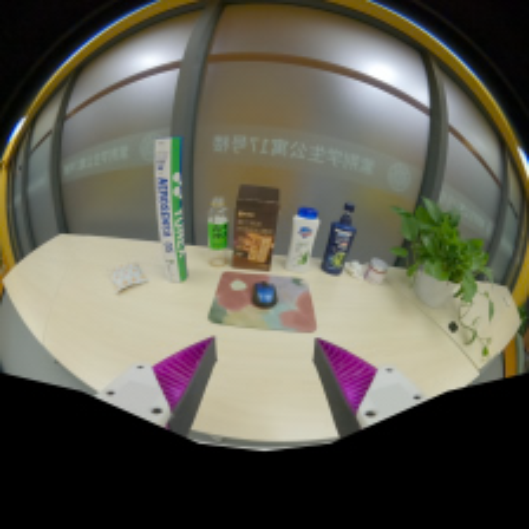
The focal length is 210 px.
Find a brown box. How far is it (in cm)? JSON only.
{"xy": [258, 209], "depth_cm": 53.4}
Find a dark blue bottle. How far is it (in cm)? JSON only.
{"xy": [343, 234], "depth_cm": 58.5}
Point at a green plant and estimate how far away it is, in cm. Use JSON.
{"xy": [435, 244], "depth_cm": 46.3}
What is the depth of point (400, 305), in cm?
55.4
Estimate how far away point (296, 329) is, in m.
0.454
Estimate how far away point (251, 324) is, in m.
0.452
